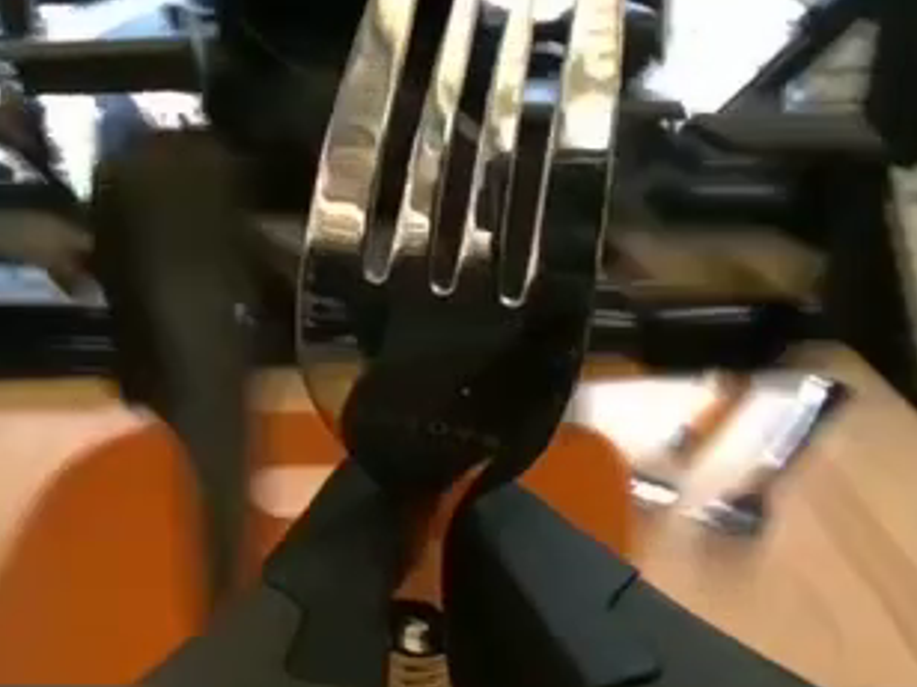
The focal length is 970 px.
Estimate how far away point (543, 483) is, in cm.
31.7
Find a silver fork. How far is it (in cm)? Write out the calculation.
Pixel: (445, 304)
Edge pixels: (324, 151), (606, 195)
Size in the image = sqrt((606 - 324)**2 + (195 - 151)**2) = 285 px
Actual size ~ 2.7 cm
Distance = focal length * actual size / size in the image = 970 * 2.7 / 285 = 9.2 cm
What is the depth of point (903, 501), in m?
0.463
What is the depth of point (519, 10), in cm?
9.7
